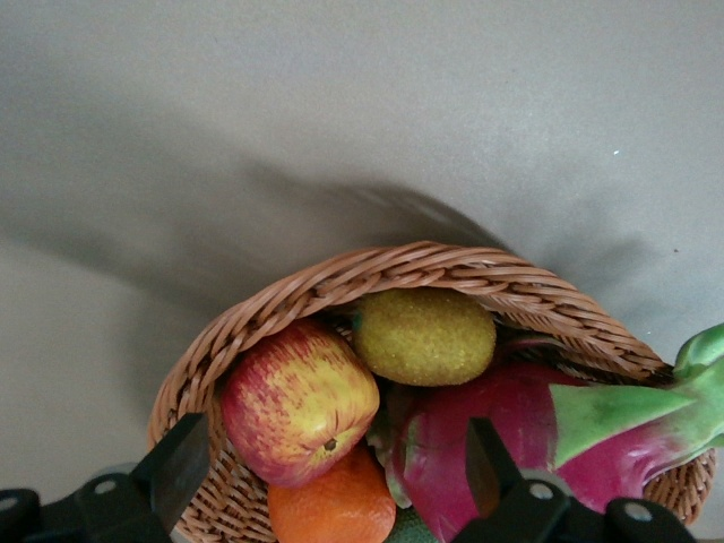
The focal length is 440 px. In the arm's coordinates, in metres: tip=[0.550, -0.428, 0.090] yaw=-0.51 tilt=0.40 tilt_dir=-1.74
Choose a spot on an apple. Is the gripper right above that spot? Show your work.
Apple: at (301, 403)
Where the gripper would land: (334, 409)
Gap right in the image ≈ -0.013 m
Gap up in the image ≈ 0.004 m
Image right, in the arm's axes = (cos(yaw), sin(yaw)) = (cos(-0.51), sin(-0.51)) = (0.873, -0.488)
Image up, in the arm's axes = (-sin(yaw), cos(yaw)) = (0.488, 0.873)
Move = gap right × image right + gap up × image up = -0.013 × (0.873, -0.488) + 0.004 × (0.488, 0.873) = (-0.009, 0.010) m
Target = tip + move = (0.550, -0.428) + (-0.009, 0.010) = (0.541, -0.418) m
Length of the move = √((-0.009)² + 0.010²) = 0.013 m
Lined up (within 0.02 m)? 0.013 < 0.02, so yes
